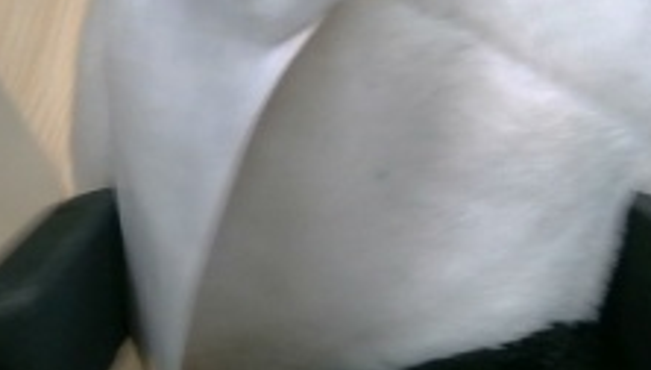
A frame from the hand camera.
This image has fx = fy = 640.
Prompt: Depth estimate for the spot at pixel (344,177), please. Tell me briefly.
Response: About 3.2 inches from the camera.

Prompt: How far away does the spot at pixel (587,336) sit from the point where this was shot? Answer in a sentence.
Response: It's roughly 3.6 inches from the lens.

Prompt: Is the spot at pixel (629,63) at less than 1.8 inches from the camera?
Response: No

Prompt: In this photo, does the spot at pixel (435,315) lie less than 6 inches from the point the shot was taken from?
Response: Yes

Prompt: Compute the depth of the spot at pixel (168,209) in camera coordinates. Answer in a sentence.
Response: The depth is 3.3 inches.

